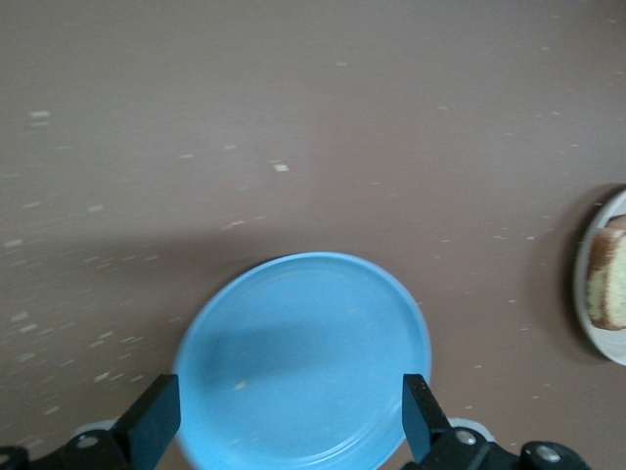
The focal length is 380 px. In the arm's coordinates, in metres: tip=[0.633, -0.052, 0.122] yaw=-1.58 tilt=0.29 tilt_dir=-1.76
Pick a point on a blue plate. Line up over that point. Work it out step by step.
Blue plate: at (291, 361)
Going straight down, the gripper lands at: (255, 302)
Offset right in the image: about 0.027 m
Offset up in the image: about -0.054 m
Image right, in the arm's axes = (cos(yaw), sin(yaw)) = (cos(-1.58), sin(-1.58)) = (-0.009, -1.000)
Image up, in the arm's axes = (-sin(yaw), cos(yaw)) = (1.000, -0.009)
Move = offset right * image right + offset up * image up = 0.027 * (-0.009, -1.000) + (-0.054) * (1.000, -0.009) = (-0.054, -0.027) m
Target = tip + move = (0.633, -0.052) + (-0.054, -0.027) = (0.579, -0.079) m
Distance to move = sqrt((-0.054)^2 + (-0.027)^2) = 0.060 m
Lined up to begin with (within 0.02 m)? 0.060 >= 0.02, so no
